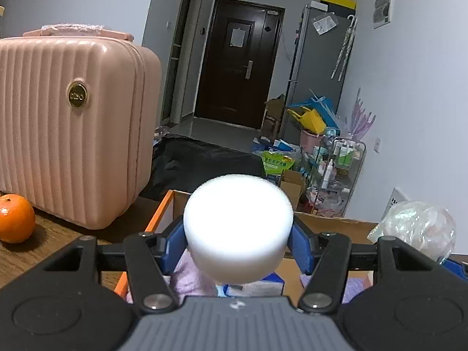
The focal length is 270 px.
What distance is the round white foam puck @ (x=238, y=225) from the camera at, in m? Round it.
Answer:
Its depth is about 0.13 meters.
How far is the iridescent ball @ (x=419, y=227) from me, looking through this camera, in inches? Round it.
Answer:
That's 5 inches.
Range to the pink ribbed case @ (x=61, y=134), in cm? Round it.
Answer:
It's roughly 26 centimeters from the lens.
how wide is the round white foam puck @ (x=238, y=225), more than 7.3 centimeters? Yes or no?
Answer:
No.
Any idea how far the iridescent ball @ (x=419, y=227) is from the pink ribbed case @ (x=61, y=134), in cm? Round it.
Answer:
About 34 centimeters, straight-line.
